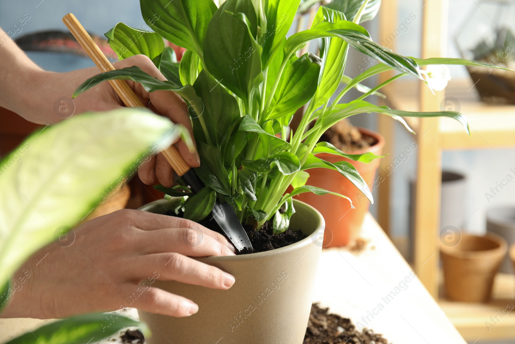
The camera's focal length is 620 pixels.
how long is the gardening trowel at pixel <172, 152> Approx. 22.8 centimeters
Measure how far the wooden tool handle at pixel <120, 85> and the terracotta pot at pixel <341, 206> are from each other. Approx. 32.4 centimeters
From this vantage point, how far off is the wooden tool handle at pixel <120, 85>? Approx. 47.5 centimeters
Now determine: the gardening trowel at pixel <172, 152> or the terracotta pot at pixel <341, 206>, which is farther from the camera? The terracotta pot
